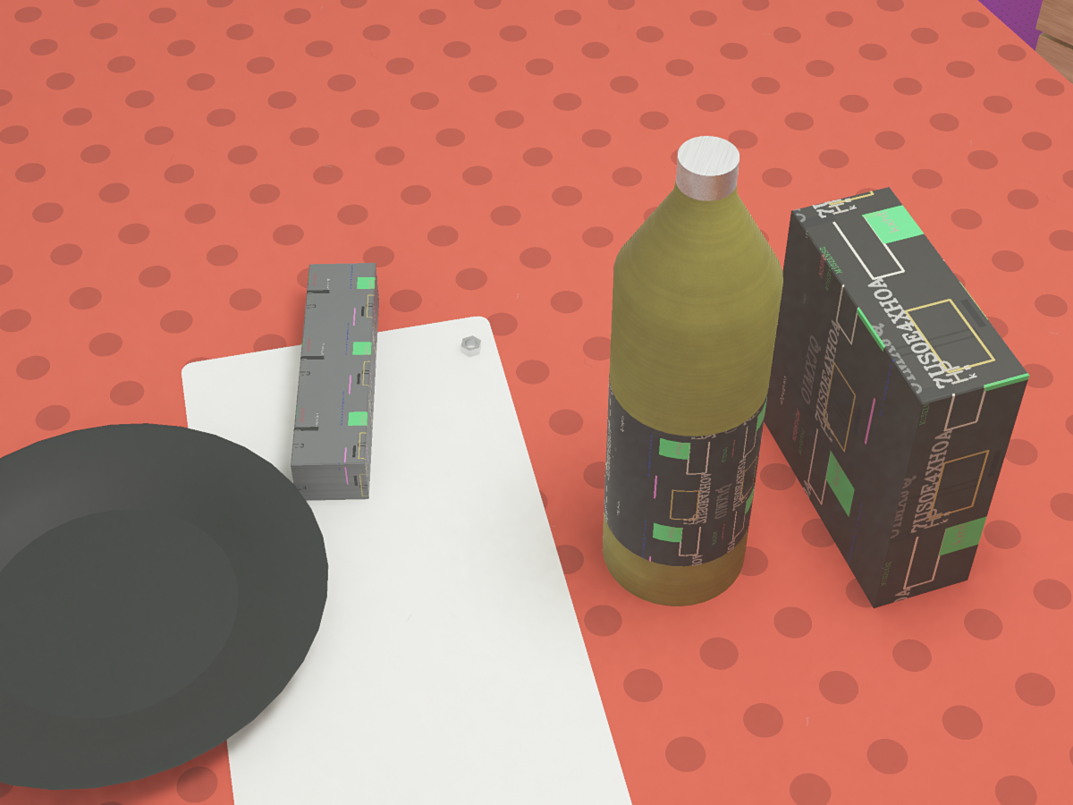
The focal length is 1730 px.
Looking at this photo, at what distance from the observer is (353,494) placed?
42.85 inches

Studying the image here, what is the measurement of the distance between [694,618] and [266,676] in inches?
9.99

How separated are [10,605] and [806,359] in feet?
1.639

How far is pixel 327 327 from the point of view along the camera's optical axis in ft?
3.759

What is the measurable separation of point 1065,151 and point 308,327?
1.972ft

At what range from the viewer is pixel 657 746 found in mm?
973

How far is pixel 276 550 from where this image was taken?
41.34 inches

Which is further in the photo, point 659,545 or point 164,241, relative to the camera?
point 164,241

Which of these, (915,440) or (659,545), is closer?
(915,440)

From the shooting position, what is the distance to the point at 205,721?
0.966 metres

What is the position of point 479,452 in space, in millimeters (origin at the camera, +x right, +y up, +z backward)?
(-37, -32, -1120)

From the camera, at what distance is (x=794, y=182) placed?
1.300m

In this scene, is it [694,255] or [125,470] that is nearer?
[694,255]

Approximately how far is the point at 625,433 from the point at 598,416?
0.634 ft

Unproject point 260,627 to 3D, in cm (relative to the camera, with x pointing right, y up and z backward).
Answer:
(-16.2, -13.2, -101.6)

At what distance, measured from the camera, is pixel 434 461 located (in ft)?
3.657

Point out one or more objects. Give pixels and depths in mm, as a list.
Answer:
- nut [468, 343]: 1182 mm
- plate [146, 600]: 1036 mm

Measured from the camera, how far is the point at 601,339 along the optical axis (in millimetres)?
1189
